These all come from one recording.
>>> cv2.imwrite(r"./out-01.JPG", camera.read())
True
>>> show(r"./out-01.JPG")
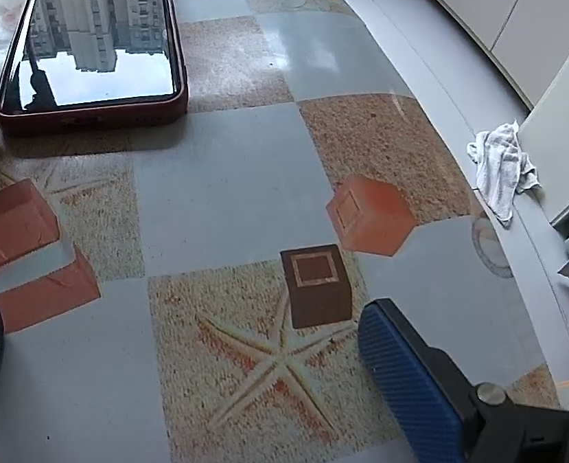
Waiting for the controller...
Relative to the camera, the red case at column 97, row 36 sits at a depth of 15 cm.
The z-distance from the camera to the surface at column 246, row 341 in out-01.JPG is 12 cm.
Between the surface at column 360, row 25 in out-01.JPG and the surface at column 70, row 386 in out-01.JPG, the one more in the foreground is the surface at column 70, row 386 in out-01.JPG.
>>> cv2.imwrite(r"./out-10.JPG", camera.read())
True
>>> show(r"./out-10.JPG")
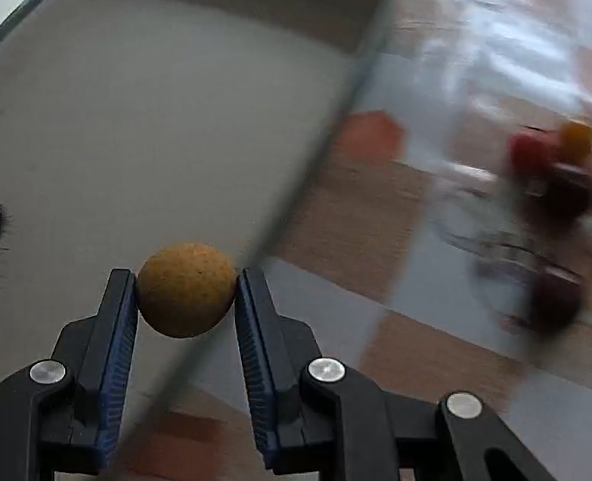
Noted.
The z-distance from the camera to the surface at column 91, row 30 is 25 cm.
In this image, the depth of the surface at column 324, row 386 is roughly 8 cm.
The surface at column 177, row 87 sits 23 cm from the camera.
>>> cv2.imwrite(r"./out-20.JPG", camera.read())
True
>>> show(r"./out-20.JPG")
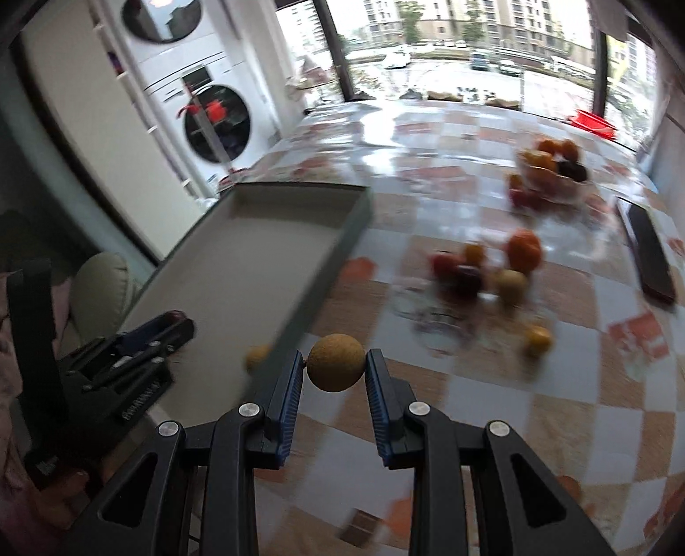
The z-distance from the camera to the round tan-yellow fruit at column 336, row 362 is 11 cm.
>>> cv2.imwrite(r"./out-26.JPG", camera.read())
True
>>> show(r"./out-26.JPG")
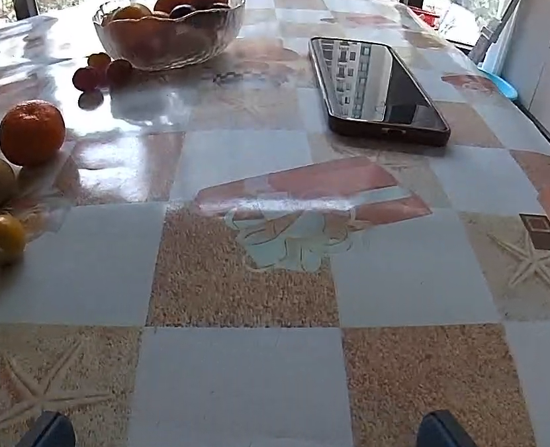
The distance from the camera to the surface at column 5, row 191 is 17 cm.
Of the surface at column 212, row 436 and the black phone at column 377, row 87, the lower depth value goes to the surface at column 212, row 436.
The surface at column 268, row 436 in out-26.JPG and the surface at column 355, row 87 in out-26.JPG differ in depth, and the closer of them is the surface at column 268, row 436 in out-26.JPG.
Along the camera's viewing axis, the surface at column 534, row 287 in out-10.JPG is 17 cm out.
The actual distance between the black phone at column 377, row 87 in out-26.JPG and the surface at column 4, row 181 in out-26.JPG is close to 23 cm.
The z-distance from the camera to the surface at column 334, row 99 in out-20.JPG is 161 cm.
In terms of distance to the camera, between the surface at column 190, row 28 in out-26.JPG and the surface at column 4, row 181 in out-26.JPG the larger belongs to the surface at column 190, row 28 in out-26.JPG.
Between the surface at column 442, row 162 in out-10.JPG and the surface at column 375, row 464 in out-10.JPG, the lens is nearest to the surface at column 375, row 464 in out-10.JPG.
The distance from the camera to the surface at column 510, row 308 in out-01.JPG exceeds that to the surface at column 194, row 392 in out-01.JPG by 3 cm.
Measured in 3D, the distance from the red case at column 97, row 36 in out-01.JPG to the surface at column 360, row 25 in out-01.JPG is 13 cm.
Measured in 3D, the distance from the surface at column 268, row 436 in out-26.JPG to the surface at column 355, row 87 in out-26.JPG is 22 cm.
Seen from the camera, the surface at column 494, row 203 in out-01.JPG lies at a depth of 95 cm.
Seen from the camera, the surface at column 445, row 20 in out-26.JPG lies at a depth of 186 cm.
